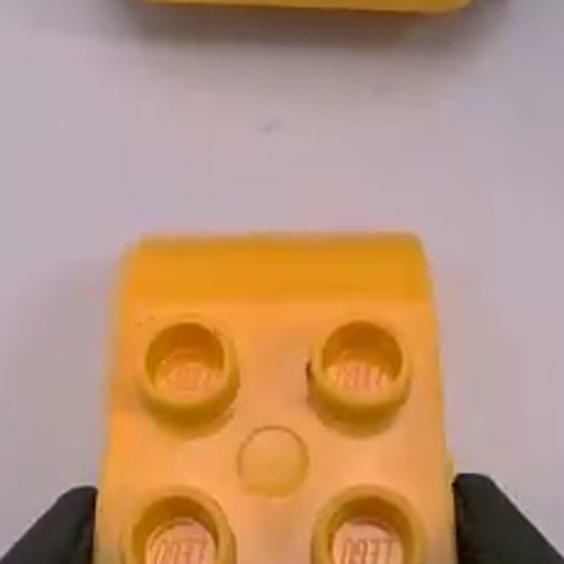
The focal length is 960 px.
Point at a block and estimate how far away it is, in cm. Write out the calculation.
Position in the image: (275, 454)
Opposite edges: (99, 501), (449, 501)
Size in the image = 449 − 99 = 350 px
True size ≈ 3.2 cm
Distance = focal length × true size / size in the image = 960 × 3.2 / 350 = 8.8 cm
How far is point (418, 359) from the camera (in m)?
0.092
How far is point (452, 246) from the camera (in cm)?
12.2
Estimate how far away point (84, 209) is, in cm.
12.9
